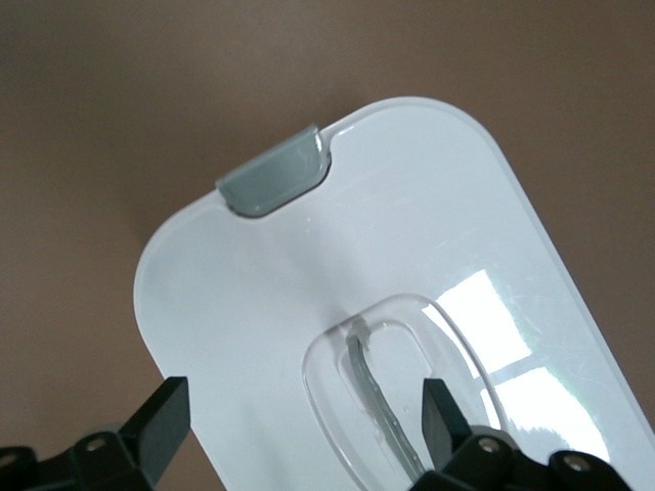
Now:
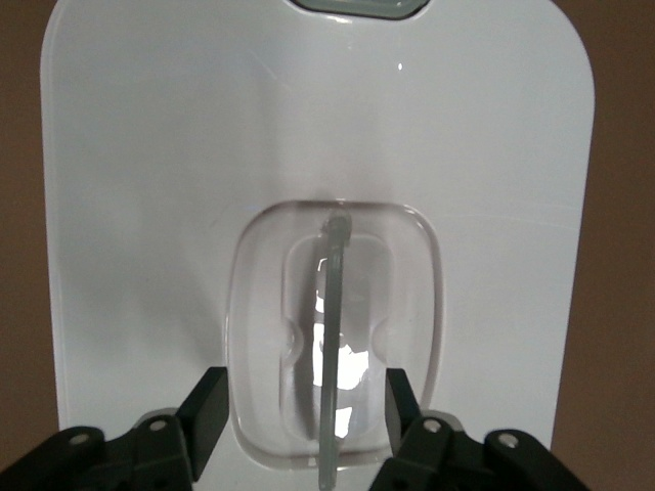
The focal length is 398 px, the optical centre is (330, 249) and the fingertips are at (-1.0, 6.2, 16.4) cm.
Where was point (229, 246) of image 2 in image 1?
[300, 383]
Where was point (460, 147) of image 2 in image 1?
[411, 233]
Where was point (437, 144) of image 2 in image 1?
[395, 241]
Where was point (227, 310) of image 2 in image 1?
[323, 424]
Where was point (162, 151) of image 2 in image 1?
[227, 349]
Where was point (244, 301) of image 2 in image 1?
[330, 413]
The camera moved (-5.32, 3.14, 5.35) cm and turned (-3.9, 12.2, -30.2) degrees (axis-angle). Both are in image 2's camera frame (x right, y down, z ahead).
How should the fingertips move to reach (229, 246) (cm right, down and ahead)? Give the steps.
Match in image 1: (300, 383)
Lens distortion: small
Without the rotation = (300, 383) rotated by (3.9, -12.2, 30.2) degrees = (157, 305)
Disparity in x = 157 − 229 = -72 px
Pixels from centre = 157 − 330 = -173 px
Depth = (focal length × move right − pixels from centre × move ahead) ÷ disparity = (398 × (-5.32) − (-173) × 5.35) ÷ (-72) = (-2117.36 − (-925.55)) ÷ (-72) = -1191.81 ÷ (-72) = 16.6 cm
Right of the camera = (x − centre x) × depth ÷ focal length = (229 − 330) × 16.6 ÷ 398 = -4.2 cm
Down from the camera = (y − centre y) × depth ÷ focal length = (246 − 249) × 16.6 ÷ 398 = -0.1 cm
From the fingertips = (right, down, depth) − fingertips = (-4.2, -0.1, 16.6) − (-1.0, 6.2, 16.4) = (-3.2, -6.3, 0.2) cm
Is that point where the fingertips would close? no
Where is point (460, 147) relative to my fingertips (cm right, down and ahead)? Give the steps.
Match in image 1: (411, 233)
Lens distortion: small
Without the rotation = (411, 233) rotated by (3.9, -12.2, 30.2) degrees = (333, 228)
Disparity in x = 333 − 460 = -127 px
Pixels from centre = 333 − 330 = 3 px
Depth = (focal length × move right − pixels from centre × move ahead) ÷ disparity = (398 × (-5.32) − 3 × 5.35) ÷ (-127) = (-2117.36 − 16.05) ÷ (-127) = -2133.41 ÷ (-127) = 16.8 cm
Right of the camera = (x − centre x) × depth ÷ focal length = (460 − 330) × 16.8 ÷ 398 = 5.5 cm
Down from the camera = (y − centre y) × depth ÷ focal length = (147 − 249) × 16.8 ÷ 398 = -4.3 cm
From the fingertips = (right, down, depth) − fingertips = (5.5, -4.3, 16.8) − (-1.0, 6.2, 16.4) = (6.5, -10.5, 0.4) cm
Is that point where the fingertips would close? no
